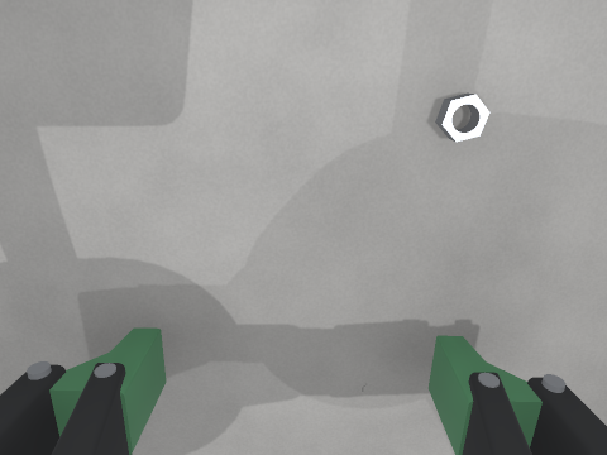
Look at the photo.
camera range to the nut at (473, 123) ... 9.7 cm
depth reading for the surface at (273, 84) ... 9.6 cm
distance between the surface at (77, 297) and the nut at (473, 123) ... 11.2 cm
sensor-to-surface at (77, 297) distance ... 11.5 cm
